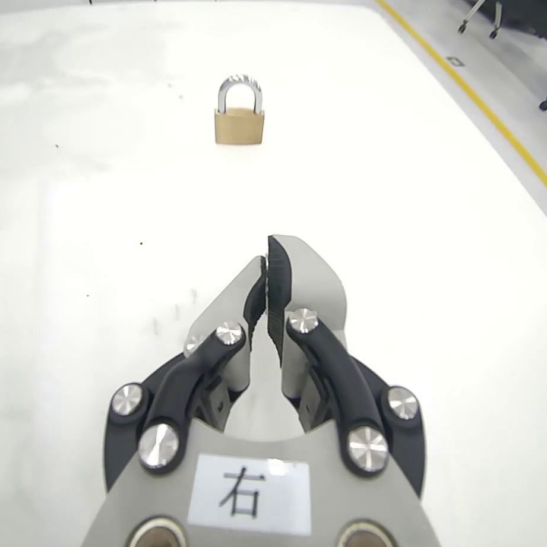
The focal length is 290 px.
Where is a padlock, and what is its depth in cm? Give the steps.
Location: (236, 125)
Opposite edges: (215, 109), (262, 109)
Size in pixels = 262 − 215 = 47 px
Physical size ≈ 4.1 cm
Depth = focal length × physical size ÷ size in pixels = 290 × 4.1 ÷ 47 = 25.3 cm
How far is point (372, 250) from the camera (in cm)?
22.9
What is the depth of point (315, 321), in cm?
8.3
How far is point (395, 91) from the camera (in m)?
0.345
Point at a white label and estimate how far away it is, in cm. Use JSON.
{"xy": [236, 493], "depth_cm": 4.9}
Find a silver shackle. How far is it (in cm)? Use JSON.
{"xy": [234, 79], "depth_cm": 22.8}
